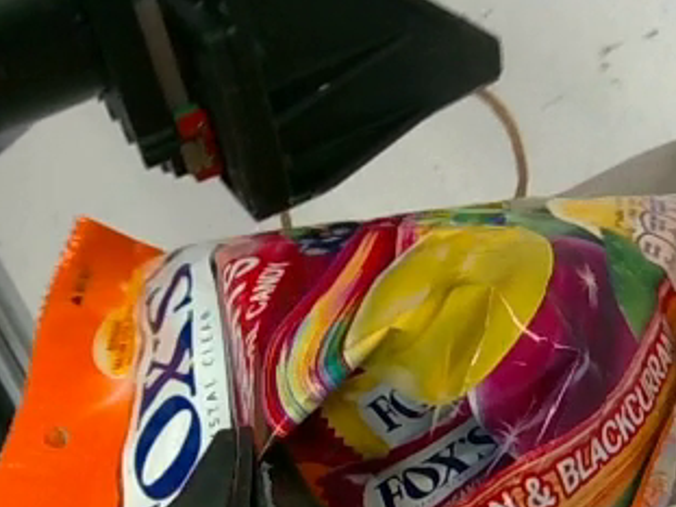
> camera to the spot at column 90, row 53 distance pls
8.2 inches
> Measure how far the spot at column 264, row 294 and the spot at column 90, row 53 are from each other.
3.5 inches
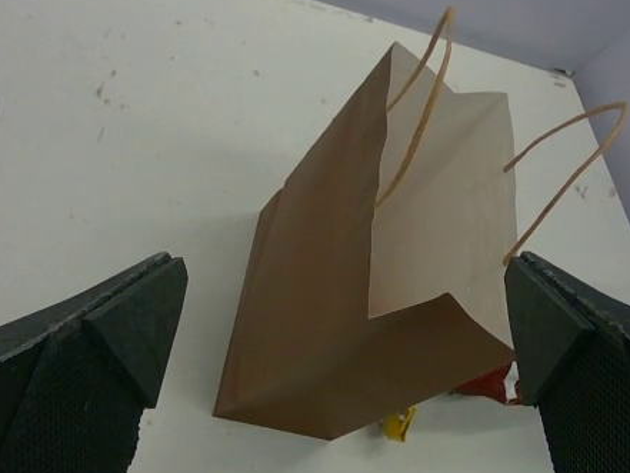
> camera to the spot at column 566, row 130 distance pls
36.0 inches
> Measure how far the spot at column 567, row 466 and the spot at column 566, row 130 are from each other.
36.1 inches
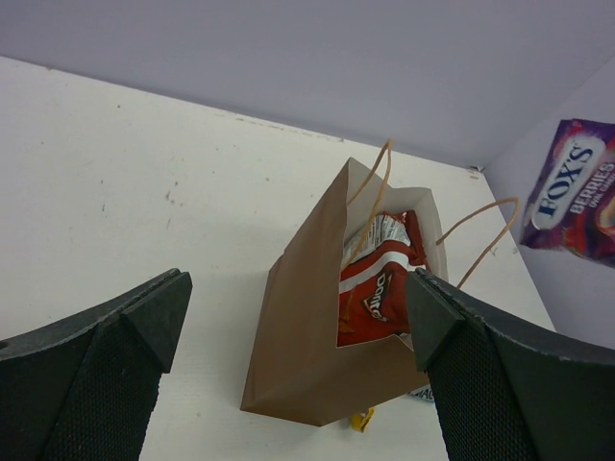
> camera to the spot at column 484, row 181 distance pls
40.0 inches
> Measure how far the spot at column 420, row 423 and the spot at column 431, row 288 are from each other.
20.5 inches
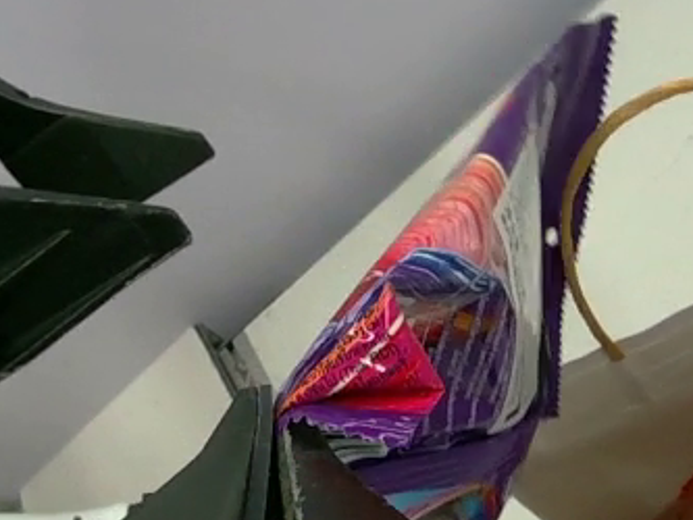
> camera to the spot at column 223, row 59 distance pls
27.0 inches
> Measure how far the spot at column 223, row 59 and the spot at column 36, row 244 are from each other.
18.8 inches
